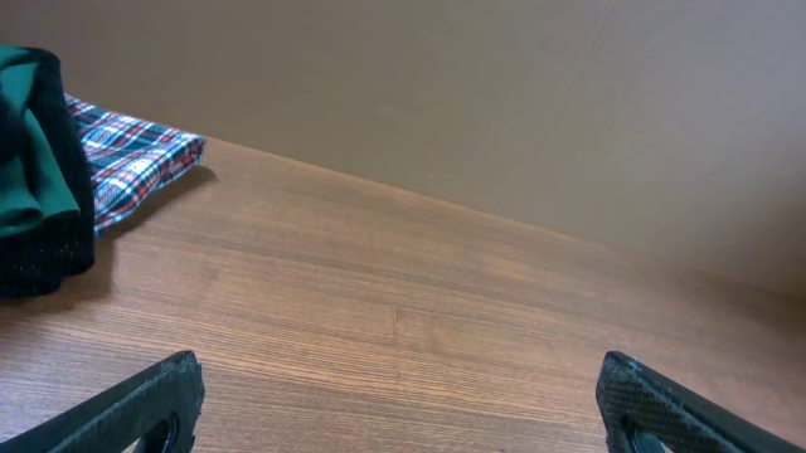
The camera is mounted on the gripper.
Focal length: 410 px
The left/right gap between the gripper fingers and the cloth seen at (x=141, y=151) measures two hundred sixty-three millimetres left.
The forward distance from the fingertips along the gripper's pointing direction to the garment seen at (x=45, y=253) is one hundred fifty-five millimetres.
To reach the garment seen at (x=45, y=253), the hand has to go left.
